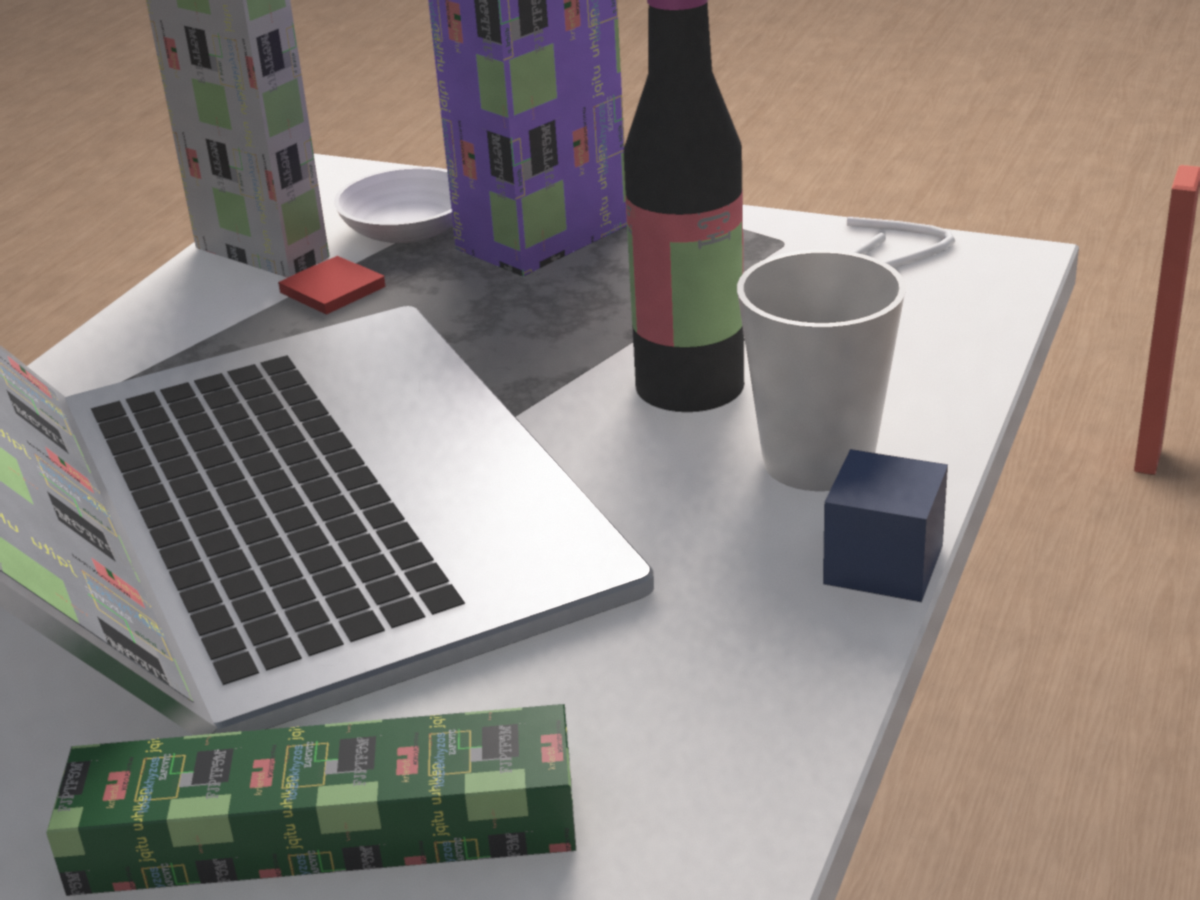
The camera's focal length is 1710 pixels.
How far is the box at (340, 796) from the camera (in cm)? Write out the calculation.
Real span ~ 19.2 cm
Endpoints: (49, 822), (570, 776)
Span in pixels = sqrt((570 - 49)**2 + (822 - 776)**2) = 523 px
Distance from the camera = focal length * real span / span in pixels = 1710 * 19.2 / 523 = 62.8 cm
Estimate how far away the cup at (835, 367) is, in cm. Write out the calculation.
Real span ~ 6.7 cm
Endpoints: (751, 380), (892, 359)
Span in pixels = sqrt((892 - 751)**2 + (380 - 359)**2) = 143 px
Distance from the camera = focal length * real span / span in pixels = 1710 * 6.7 / 143 = 80.1 cm
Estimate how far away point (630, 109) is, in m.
3.80
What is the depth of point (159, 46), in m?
1.04
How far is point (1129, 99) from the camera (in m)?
3.68
